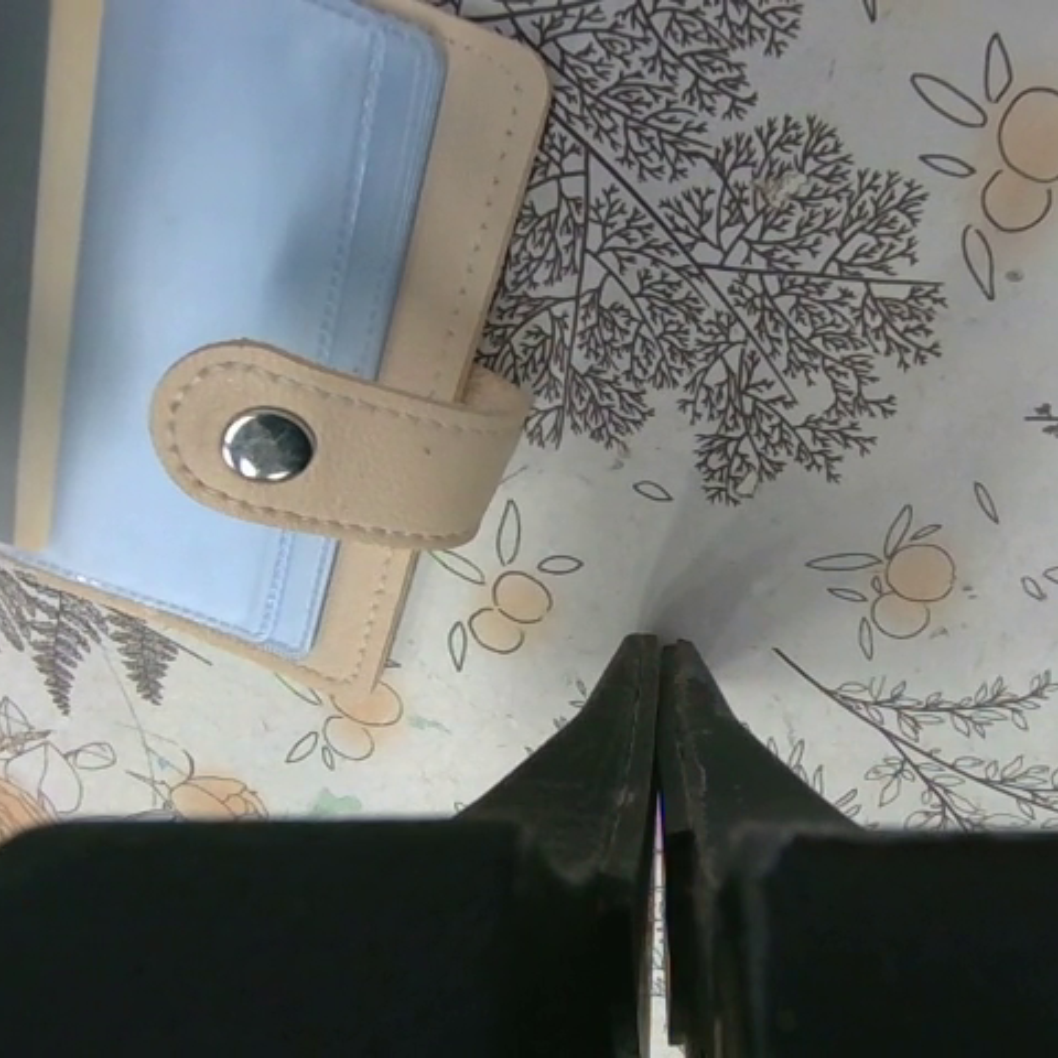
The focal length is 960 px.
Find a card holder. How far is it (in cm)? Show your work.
Position in the image: (303, 155)
Opposite edges: (34, 230), (525, 400)
Apparent size = sqrt((525 - 34)**2 + (400 - 230)**2) = 520 px
Real size ~ 6.8 cm
Distance from the camera = focal length * real size / apparent size = 960 * 6.8 / 520 = 12.6 cm
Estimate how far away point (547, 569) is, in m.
0.148
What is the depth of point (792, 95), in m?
0.114
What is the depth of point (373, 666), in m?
0.157
